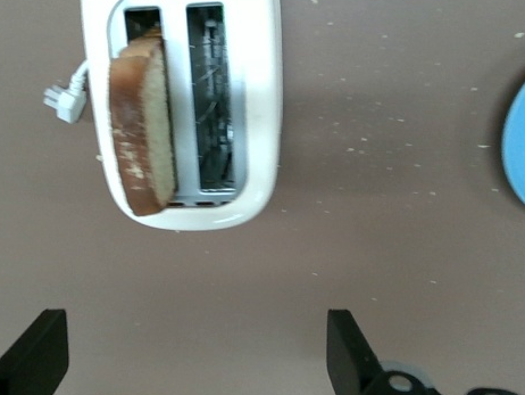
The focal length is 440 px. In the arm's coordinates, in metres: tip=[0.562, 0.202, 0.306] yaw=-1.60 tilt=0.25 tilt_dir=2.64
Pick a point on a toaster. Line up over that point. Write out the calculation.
Toaster: pixel (180, 65)
Where the gripper would land: (236, 173)
Error right in the image ≈ -0.037 m
Error up in the image ≈ 0.076 m
Image right, in the arm's axes = (cos(yaw), sin(yaw)) = (cos(-1.60), sin(-1.60)) = (-0.029, -1.000)
Image up, in the arm's axes = (-sin(yaw), cos(yaw)) = (1.000, -0.029)
Move = error right × image right + error up × image up = -0.037 × (-0.029, -1.000) + 0.076 × (1.000, -0.029) = (0.077, 0.035) m
New position = tip + move = (0.562, 0.202) + (0.077, 0.035) = (0.639, 0.237) m
Length of the move = √(0.077² + 0.035²) = 0.085 m
Lined up already (within 0.02 m)? 0.085 ≥ 0.02, so no
